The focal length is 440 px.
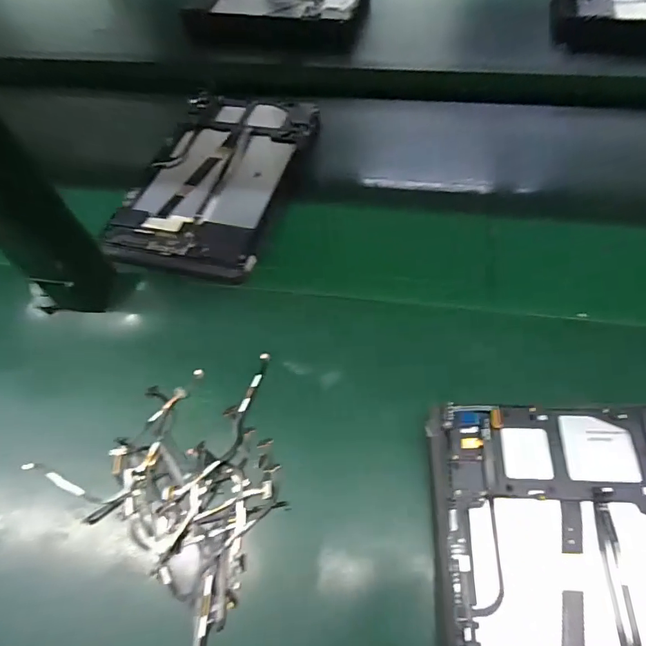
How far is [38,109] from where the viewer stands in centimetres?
55.9

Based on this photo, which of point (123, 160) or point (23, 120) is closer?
point (23, 120)

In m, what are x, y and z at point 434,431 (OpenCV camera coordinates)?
(0.075, 0.073, 0.292)

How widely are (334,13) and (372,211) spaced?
32.7cm

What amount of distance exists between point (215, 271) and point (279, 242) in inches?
2.60

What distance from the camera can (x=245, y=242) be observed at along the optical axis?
0.42 m

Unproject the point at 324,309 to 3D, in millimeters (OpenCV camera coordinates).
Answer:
(2, -11, 401)

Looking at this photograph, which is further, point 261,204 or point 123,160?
point 123,160

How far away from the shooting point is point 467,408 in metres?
0.29

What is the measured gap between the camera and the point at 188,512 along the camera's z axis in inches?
11.73

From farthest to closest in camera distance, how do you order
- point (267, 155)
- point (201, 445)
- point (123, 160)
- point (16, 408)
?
point (123, 160), point (267, 155), point (16, 408), point (201, 445)

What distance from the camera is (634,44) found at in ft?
1.88

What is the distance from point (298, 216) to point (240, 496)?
0.27 meters

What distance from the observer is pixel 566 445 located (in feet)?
0.91

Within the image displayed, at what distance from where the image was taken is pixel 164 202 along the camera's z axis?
18.31 inches

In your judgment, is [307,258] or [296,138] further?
[296,138]

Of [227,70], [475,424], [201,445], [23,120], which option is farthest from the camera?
[227,70]

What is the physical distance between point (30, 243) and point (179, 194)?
161 mm

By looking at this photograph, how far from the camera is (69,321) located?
0.41 meters

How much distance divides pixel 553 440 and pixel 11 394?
0.43 m

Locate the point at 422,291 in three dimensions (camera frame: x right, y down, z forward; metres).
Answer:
(0.094, -0.029, 0.413)

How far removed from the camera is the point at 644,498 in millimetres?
257

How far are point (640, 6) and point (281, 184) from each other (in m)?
0.52
